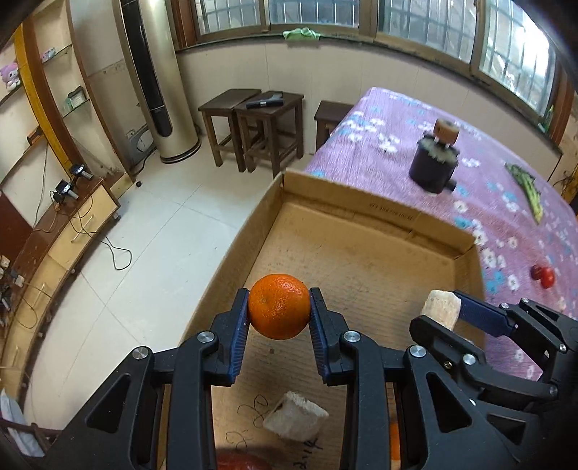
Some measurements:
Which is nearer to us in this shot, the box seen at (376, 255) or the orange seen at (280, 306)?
the orange
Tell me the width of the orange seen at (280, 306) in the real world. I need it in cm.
roughly 3.0 cm
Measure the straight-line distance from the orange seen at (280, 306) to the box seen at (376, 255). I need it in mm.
roughly 119 mm
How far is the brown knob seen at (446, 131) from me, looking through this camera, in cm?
roughly 18.5 cm
